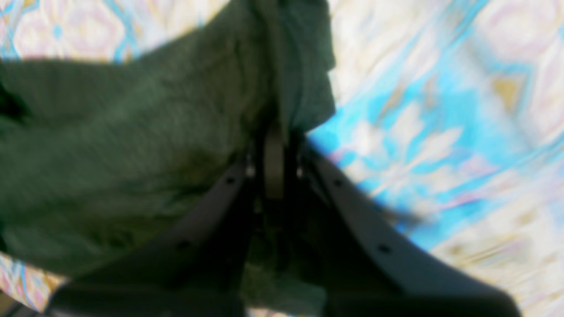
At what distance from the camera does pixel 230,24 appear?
Roughly 11.4 cm.
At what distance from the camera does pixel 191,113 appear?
Roughly 12.9 cm.
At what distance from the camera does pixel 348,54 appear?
Roughly 11.9 cm.
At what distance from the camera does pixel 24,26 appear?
Roughly 13.9 cm.
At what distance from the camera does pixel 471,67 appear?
Roughly 11.2 cm.
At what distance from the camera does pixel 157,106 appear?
Roughly 12.9 cm.
